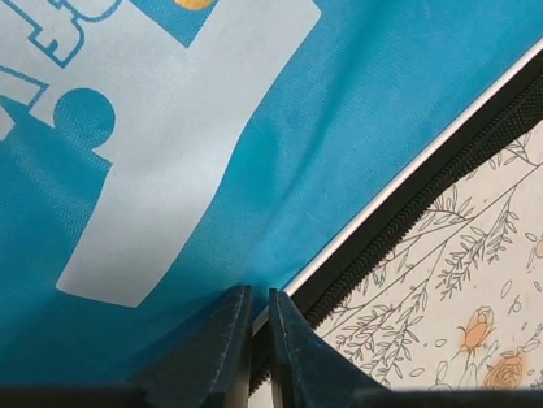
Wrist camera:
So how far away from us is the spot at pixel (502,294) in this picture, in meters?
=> About 0.218 meters.
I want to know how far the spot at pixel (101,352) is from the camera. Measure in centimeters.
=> About 12.9 centimeters.
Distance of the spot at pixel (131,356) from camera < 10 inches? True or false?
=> True.
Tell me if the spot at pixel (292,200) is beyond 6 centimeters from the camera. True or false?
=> True.
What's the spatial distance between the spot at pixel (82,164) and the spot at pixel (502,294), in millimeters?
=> About 182 millimeters.
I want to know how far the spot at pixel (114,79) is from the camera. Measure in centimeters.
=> About 11.4 centimeters.
